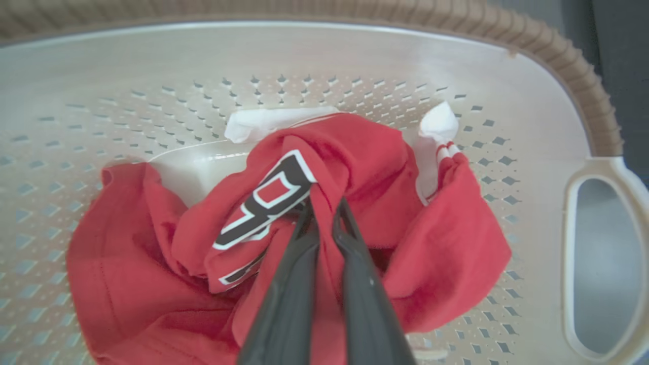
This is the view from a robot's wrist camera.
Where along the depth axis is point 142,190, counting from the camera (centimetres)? The camera is 18.4 cm from point 142,190.
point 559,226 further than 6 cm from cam yep
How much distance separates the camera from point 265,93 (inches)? Its depth is about 6.2 in.
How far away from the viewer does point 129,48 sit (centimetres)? The depth is 9.7 cm.
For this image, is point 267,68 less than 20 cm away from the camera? yep
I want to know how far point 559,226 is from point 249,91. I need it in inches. Roughly 7.9 in.
